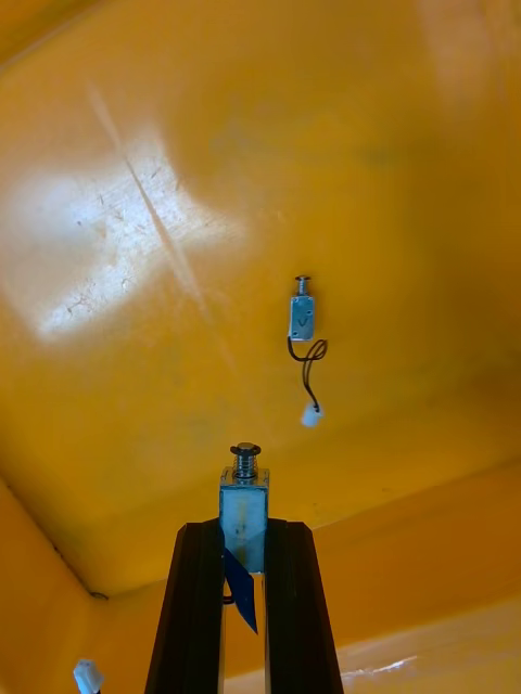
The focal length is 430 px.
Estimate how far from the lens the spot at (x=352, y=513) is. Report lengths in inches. I'd estimate 9.2 in.
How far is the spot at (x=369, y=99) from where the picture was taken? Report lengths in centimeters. The camera is 17.1 cm from the spot at (x=369, y=99).
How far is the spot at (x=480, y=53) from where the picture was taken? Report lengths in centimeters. It's roughly 16.4 cm from the lens.
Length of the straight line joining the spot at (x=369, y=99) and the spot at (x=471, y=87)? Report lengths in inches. ~1.6 in
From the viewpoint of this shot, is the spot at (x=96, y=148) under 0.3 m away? Yes
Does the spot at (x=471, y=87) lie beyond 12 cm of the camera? Yes
